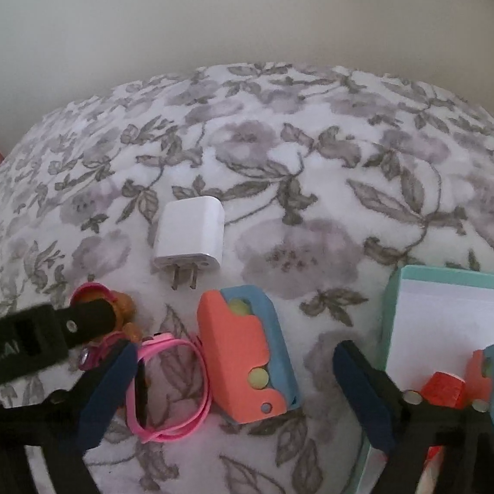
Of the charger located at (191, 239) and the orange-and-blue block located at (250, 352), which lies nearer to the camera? The orange-and-blue block.
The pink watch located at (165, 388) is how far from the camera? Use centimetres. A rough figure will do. Around 14 cm.
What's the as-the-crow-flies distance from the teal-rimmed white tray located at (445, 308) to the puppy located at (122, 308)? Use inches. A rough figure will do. Around 8 in.
